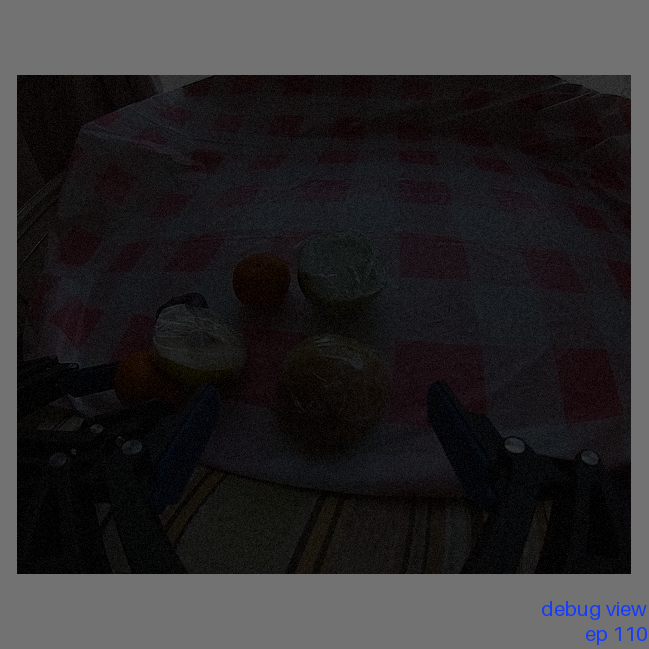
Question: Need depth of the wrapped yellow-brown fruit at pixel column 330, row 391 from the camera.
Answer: approximately 5.4 in

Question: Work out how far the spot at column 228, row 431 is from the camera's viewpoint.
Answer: approximately 6.3 in

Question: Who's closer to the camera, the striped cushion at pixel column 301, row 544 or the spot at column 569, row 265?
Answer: the striped cushion at pixel column 301, row 544

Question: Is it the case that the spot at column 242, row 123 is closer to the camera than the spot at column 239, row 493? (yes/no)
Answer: no

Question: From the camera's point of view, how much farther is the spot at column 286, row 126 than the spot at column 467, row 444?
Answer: approximately 14.1 in

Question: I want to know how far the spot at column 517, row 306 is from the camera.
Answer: approximately 7.1 in

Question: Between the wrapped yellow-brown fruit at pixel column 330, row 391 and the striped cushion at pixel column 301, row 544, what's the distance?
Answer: approximately 3.0 in

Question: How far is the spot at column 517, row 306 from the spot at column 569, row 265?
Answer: approximately 3.6 in

